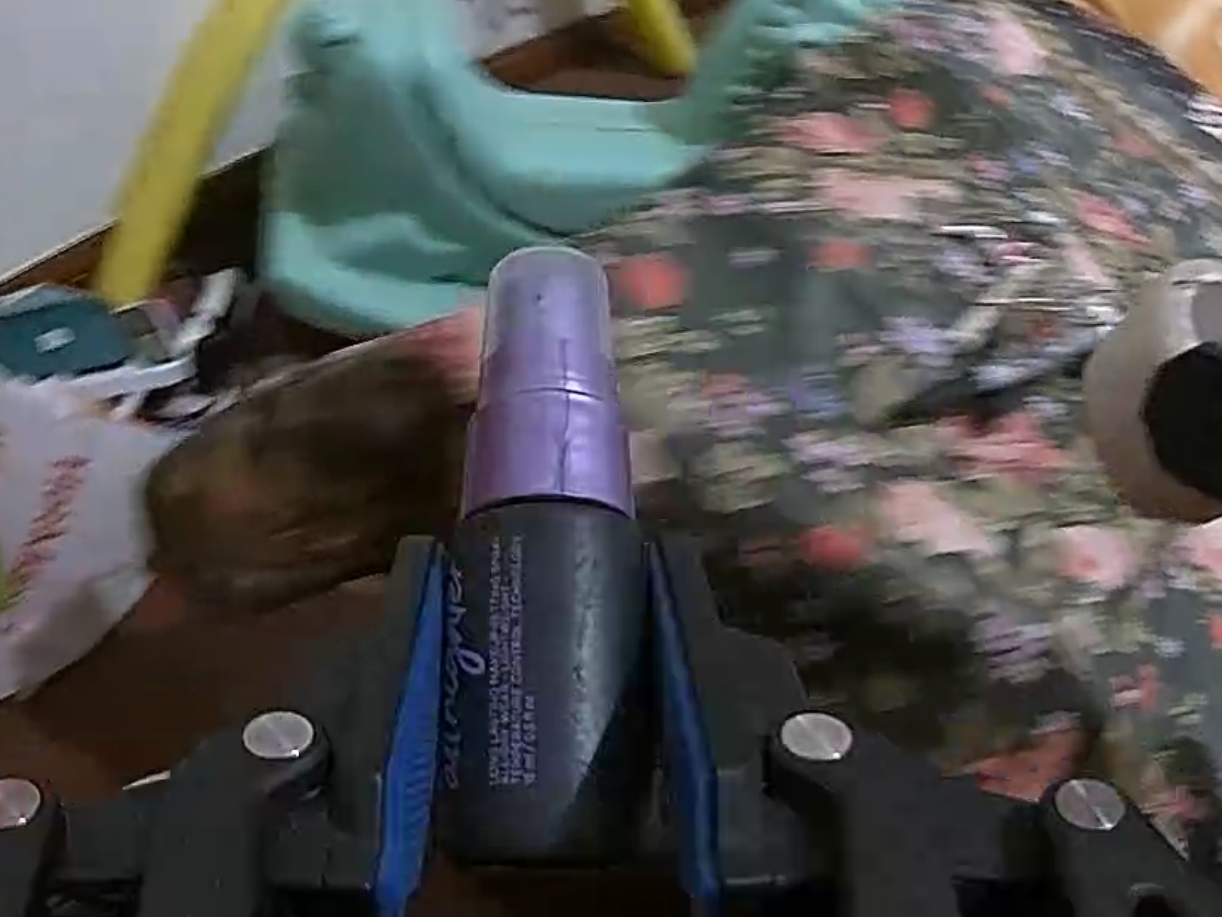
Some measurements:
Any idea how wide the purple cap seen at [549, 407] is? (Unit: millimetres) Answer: 19 millimetres
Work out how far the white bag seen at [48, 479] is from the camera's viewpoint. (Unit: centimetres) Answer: 58.1 centimetres
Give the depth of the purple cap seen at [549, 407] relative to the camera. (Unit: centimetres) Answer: 11.8 centimetres
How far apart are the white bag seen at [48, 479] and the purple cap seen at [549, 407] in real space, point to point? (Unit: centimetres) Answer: 59.6 centimetres
